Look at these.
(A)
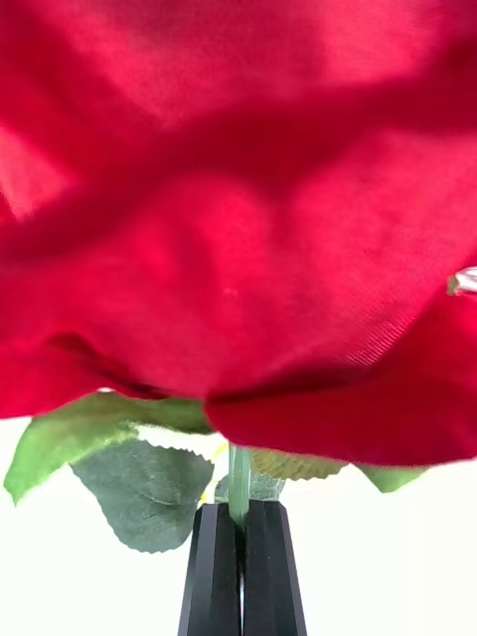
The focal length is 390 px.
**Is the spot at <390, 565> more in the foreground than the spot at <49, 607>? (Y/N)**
N

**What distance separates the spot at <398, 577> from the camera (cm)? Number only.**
38.8

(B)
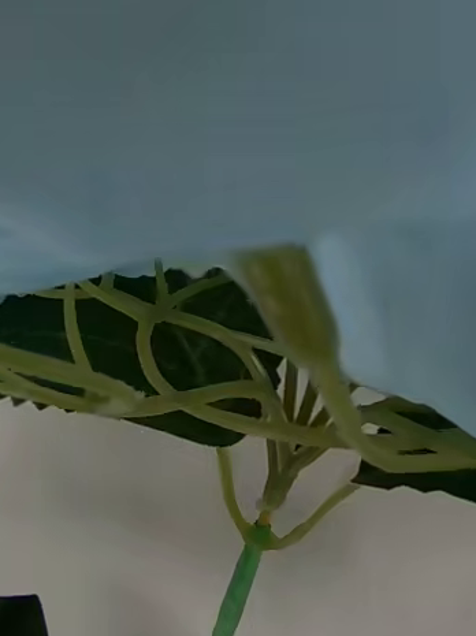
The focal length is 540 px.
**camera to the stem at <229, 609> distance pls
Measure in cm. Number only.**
14.1

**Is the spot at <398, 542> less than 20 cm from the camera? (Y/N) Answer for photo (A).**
N

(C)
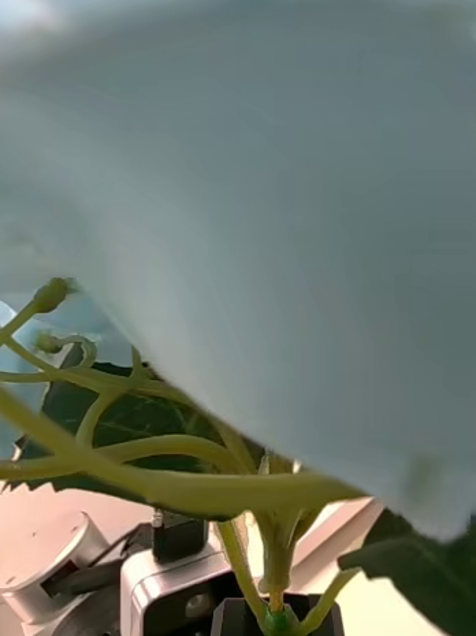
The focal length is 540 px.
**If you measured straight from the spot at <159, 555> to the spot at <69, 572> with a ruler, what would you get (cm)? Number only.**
14.1

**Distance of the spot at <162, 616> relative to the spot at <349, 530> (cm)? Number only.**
45.4

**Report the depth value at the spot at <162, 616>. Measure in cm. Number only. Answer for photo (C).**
17.8

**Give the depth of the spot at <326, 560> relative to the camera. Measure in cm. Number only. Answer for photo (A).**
36.1

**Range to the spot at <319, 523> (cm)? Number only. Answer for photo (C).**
57.0

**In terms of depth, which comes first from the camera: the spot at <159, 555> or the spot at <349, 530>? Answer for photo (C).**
spot at <159, 555>

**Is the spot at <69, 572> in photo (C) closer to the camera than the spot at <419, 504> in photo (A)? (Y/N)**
Y

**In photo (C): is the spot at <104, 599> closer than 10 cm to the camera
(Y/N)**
N

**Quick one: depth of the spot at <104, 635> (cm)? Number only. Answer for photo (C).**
23.6

